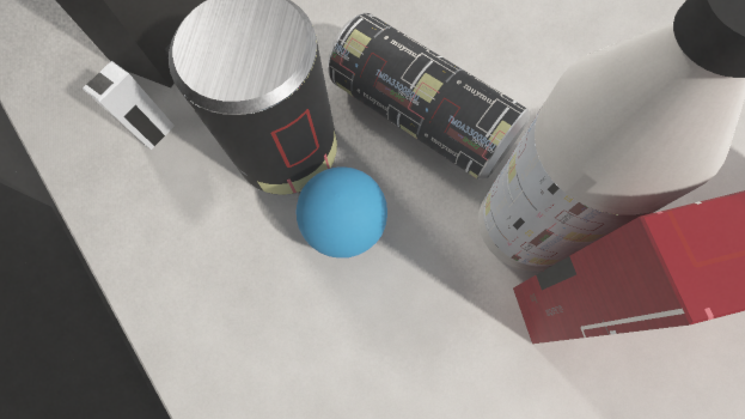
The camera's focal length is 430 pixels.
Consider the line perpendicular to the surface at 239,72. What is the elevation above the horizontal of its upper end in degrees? 90 deg
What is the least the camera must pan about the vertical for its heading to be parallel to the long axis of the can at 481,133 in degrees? 49 deg
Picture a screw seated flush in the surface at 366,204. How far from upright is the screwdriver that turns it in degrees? 36 deg
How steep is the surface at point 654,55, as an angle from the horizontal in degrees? 62 deg
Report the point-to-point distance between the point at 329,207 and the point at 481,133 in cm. 10.2 centimeters
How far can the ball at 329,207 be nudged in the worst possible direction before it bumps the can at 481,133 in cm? 4.5 centimeters
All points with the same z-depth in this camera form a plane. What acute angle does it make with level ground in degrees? 20 deg
